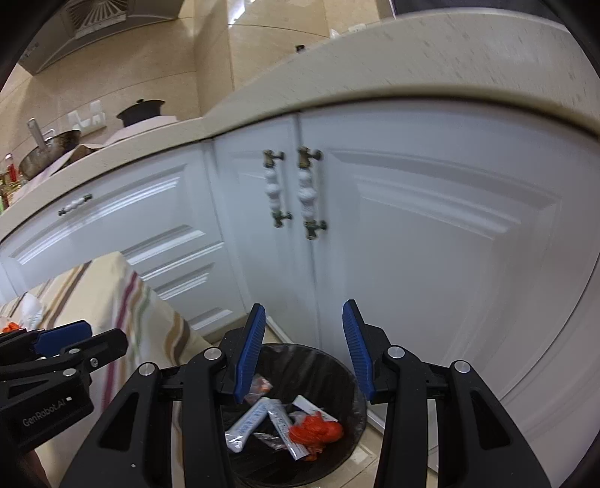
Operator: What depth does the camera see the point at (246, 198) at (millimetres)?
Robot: ~499mm
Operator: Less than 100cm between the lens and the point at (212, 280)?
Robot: Yes
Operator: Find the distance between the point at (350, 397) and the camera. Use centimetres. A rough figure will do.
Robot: ~32cm
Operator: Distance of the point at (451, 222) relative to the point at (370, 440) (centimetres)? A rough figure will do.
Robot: ~63cm
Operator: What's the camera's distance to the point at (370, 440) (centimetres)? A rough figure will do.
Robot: ~46cm
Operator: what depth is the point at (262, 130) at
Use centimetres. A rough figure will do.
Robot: ~33cm
